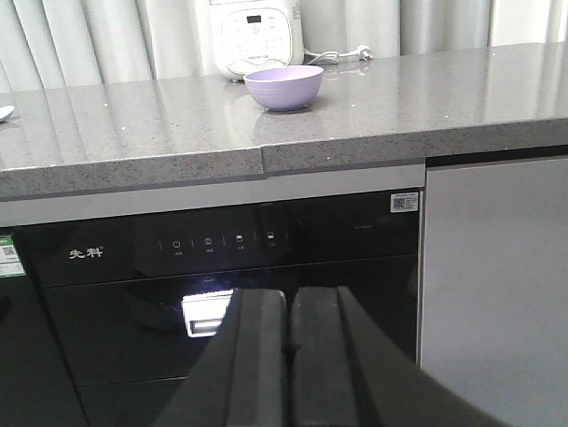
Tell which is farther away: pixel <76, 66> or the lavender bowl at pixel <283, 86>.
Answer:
Pixel <76, 66>
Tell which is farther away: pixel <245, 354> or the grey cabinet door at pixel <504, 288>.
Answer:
The grey cabinet door at pixel <504, 288>
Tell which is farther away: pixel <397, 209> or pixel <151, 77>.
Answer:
Pixel <151, 77>
